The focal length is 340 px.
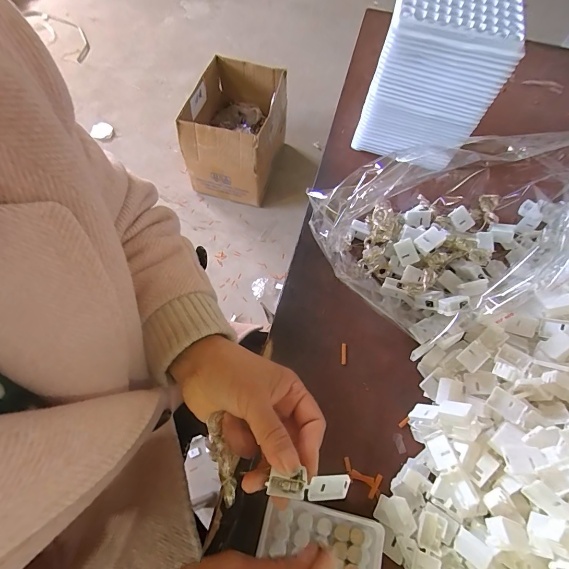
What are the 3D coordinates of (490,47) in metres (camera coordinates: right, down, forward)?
(0.197, -0.226, 0.321)

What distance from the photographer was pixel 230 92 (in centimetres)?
131.8

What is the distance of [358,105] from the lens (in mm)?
496

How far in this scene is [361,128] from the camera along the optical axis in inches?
17.40

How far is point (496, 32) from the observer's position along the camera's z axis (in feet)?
1.062

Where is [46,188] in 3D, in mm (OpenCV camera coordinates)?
(-142, -57, 204)

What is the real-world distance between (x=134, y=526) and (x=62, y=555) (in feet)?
0.228

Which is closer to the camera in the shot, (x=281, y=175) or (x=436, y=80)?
(x=436, y=80)

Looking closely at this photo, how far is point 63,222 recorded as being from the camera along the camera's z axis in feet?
0.692

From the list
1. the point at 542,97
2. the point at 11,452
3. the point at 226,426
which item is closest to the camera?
the point at 11,452

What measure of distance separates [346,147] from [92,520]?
524 millimetres

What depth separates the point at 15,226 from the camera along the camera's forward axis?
190mm

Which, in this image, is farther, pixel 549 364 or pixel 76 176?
pixel 549 364

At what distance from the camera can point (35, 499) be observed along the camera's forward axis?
16.8 cm

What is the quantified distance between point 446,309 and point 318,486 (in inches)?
7.70

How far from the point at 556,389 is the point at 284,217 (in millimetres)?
1105

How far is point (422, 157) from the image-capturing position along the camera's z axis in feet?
1.449

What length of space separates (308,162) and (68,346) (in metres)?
1.335

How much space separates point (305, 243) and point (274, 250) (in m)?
0.837

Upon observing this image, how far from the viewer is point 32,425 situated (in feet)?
0.573

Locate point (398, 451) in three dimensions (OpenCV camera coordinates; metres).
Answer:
(0.107, 0.156, 0.311)

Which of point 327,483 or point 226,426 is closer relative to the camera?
point 327,483

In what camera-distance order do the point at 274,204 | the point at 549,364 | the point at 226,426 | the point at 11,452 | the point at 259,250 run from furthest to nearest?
the point at 274,204
the point at 259,250
the point at 549,364
the point at 226,426
the point at 11,452
